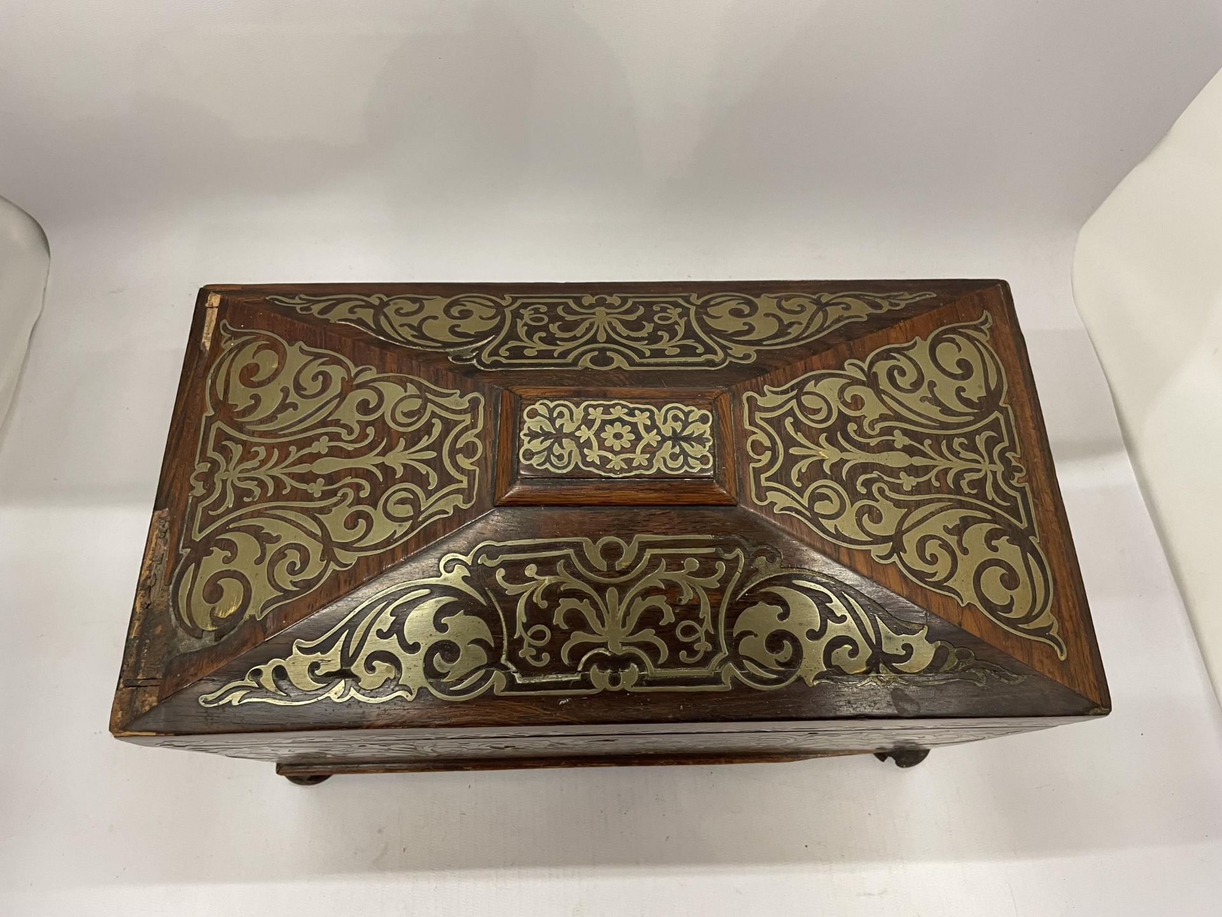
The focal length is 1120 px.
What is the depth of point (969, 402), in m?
0.39
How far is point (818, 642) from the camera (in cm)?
35.1
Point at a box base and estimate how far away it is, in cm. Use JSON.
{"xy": [569, 763], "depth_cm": 43.0}
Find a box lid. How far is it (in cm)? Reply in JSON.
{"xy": [604, 507], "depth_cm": 36.7}
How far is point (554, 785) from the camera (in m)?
0.43
